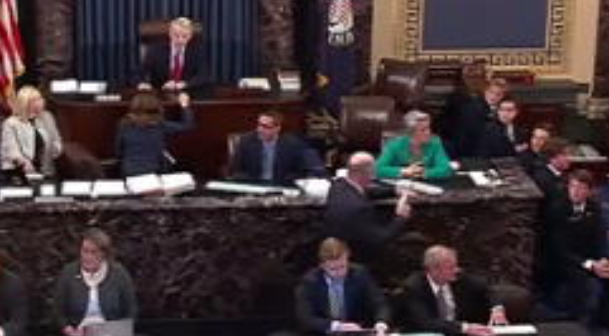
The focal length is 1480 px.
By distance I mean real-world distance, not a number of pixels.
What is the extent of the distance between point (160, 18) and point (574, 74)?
3.92 m

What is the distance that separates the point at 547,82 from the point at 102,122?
4.25 metres

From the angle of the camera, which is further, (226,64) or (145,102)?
(226,64)

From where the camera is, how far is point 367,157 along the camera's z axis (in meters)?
9.52

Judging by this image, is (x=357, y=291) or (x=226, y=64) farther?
(x=226, y=64)

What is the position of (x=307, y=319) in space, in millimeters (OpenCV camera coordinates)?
(11, 876, 8678)

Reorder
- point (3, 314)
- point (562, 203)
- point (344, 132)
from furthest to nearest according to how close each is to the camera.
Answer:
point (344, 132)
point (562, 203)
point (3, 314)

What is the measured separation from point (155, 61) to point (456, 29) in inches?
116

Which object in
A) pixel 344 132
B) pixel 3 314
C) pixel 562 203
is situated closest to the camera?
pixel 3 314

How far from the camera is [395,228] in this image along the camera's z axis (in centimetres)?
962

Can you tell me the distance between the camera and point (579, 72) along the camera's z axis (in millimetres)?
13994

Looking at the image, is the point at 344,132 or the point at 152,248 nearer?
the point at 152,248

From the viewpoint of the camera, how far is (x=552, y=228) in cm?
1033

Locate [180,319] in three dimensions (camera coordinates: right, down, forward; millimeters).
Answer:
(-821, 1003, 9844)

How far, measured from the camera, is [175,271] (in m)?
9.76

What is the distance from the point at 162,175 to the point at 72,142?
217 centimetres

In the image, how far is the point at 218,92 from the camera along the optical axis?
41.4 feet

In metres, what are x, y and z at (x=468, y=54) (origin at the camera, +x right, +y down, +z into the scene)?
(1.51, -1.06, 13.87)

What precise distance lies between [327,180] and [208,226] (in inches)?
39.7

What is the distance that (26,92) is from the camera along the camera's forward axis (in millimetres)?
10854

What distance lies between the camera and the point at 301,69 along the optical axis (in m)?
13.7

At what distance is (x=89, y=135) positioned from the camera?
1231cm

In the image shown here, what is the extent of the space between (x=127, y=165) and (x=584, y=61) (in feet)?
17.0
